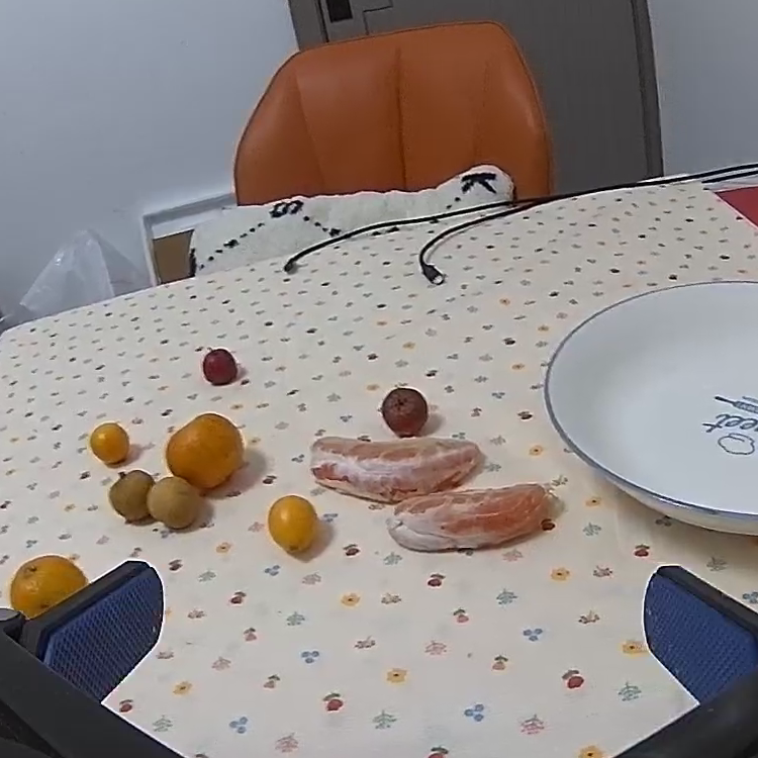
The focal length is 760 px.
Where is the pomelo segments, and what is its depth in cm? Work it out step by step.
Pixel: (470, 514)
Edge pixels: (388, 526), (555, 512)
Size in pixels = √((555 − 388)² + (526 − 512)²) = 168 px
Physical size ≈ 7.5 cm
Distance from the camera = focal length × physical size / size in pixels = 760 × 7.5 / 168 = 33.9 cm
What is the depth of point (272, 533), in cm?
34.6
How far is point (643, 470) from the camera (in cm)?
34.4
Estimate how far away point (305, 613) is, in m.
0.313
